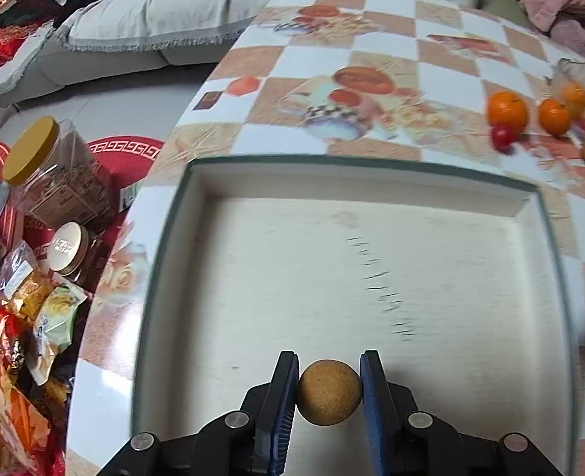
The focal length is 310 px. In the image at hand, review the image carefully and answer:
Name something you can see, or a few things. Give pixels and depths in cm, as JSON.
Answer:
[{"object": "brown fruit", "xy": [328, 393], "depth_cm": 9.8}]

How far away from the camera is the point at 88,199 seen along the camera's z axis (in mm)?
396

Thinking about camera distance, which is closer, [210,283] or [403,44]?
[210,283]

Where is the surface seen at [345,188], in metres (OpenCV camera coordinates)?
(0.030, -0.029, 0.180)

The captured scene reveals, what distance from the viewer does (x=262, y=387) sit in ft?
0.312

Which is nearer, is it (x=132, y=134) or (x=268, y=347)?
(x=268, y=347)

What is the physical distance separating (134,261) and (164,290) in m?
0.056

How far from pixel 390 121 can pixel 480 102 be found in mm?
102

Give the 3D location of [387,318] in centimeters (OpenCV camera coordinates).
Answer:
(4.8, 4.1, 15.1)

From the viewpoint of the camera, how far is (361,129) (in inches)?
8.63

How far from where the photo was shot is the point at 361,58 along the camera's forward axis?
10.42 inches

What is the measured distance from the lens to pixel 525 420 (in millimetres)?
115

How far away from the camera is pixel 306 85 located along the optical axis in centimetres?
24.8

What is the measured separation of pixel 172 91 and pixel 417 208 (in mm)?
1301

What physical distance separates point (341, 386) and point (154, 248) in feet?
0.478

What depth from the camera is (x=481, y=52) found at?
0.278 meters

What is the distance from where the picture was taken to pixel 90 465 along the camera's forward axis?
0.415 feet

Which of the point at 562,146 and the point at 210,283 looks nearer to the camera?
the point at 210,283
